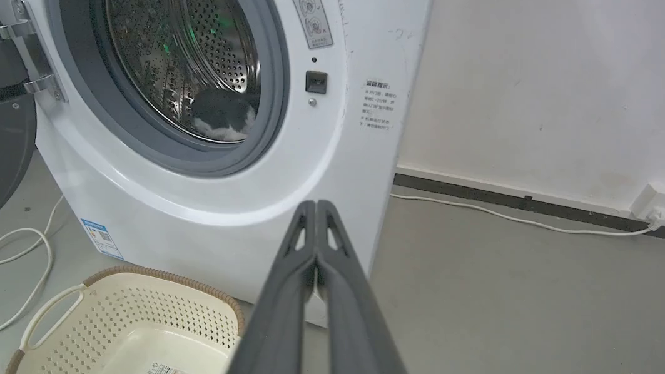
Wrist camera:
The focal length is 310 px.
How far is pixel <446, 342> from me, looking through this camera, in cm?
60.2 cm
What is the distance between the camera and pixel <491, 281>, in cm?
72.5 cm
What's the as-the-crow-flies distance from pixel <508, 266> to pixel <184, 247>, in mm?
734 mm
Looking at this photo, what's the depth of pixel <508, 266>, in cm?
76.0 cm
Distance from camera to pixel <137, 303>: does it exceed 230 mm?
Yes
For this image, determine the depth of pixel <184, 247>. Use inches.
21.3 in
